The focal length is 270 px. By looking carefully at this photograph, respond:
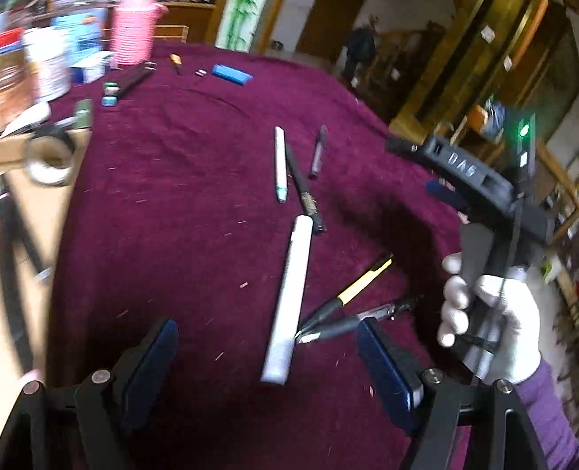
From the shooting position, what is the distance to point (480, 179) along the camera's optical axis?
156 millimetres

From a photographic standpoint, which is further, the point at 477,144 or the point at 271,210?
the point at 477,144

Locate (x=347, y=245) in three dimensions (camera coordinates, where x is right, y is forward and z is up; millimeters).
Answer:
(55, 255, -10)

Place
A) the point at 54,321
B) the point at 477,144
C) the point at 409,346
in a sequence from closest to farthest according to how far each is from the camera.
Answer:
the point at 54,321, the point at 409,346, the point at 477,144

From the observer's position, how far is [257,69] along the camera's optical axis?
0.521 metres

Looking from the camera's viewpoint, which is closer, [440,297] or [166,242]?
[166,242]

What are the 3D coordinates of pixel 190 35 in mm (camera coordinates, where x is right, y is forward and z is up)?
(-407, 888, 880)

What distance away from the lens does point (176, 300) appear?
16.3cm

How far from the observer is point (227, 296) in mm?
179

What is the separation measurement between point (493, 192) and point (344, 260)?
5.59 inches

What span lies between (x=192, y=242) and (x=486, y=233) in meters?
0.237

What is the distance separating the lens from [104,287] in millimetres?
146

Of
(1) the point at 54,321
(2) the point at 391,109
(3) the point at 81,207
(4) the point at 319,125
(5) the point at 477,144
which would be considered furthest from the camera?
(2) the point at 391,109

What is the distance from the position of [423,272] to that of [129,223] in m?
0.291

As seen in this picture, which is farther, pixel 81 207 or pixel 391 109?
pixel 391 109

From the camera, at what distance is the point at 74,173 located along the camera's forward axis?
0.515ft

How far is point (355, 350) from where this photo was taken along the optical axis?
186 millimetres

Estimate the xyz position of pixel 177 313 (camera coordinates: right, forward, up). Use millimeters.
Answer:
(-71, 158, -50)

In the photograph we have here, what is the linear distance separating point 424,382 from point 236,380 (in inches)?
4.54

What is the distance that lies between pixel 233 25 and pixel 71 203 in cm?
133.1

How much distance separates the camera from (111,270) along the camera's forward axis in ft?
0.511

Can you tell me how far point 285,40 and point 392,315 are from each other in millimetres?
4846

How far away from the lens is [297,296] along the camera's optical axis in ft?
0.614
